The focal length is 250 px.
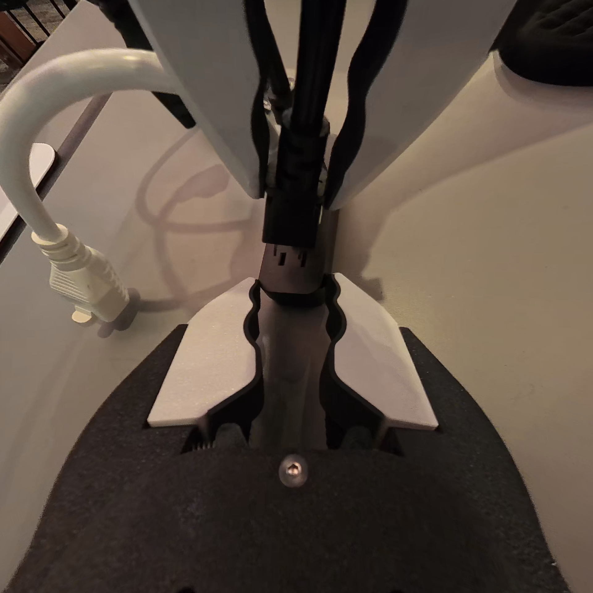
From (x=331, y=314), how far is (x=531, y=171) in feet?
0.59

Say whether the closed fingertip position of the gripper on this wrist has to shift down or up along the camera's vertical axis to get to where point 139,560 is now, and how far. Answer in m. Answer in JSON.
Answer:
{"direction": "down", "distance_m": 0.049}

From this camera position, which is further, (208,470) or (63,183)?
(63,183)

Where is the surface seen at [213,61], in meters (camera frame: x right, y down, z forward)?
(-0.018, -0.051, 0.054)

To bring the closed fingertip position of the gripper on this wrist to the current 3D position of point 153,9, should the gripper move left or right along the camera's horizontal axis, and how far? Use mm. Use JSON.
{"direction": "left", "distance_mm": 26}

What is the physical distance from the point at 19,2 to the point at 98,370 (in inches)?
96.37

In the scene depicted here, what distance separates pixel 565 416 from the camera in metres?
0.12

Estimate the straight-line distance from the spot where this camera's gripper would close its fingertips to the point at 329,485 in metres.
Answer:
0.11

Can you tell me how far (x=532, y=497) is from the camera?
0.364 feet

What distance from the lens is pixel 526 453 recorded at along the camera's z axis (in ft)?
0.38

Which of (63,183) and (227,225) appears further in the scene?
(63,183)

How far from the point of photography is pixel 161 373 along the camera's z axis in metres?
0.07

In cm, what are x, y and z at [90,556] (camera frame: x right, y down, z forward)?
(-3.2, 4.1, 3.9)

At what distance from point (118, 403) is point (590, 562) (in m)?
0.19

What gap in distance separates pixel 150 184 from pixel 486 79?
11.51 inches

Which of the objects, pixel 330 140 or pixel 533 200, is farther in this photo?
pixel 330 140

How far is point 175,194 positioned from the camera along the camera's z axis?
0.21 m

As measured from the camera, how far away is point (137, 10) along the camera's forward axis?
0.05 m

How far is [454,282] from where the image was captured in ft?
0.49

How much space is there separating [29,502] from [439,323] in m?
0.26

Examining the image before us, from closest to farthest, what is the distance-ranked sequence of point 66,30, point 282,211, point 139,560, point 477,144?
point 139,560
point 282,211
point 477,144
point 66,30

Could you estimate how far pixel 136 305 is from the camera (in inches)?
6.97

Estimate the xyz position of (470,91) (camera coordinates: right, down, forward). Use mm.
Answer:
(140, -164, 199)

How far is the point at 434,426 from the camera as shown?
0.202 ft

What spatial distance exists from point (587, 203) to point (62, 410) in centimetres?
35.3

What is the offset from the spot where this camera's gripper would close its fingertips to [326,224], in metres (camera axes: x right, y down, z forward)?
(0.019, -0.035, 0.005)

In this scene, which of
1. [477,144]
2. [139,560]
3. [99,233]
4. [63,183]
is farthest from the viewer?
[63,183]
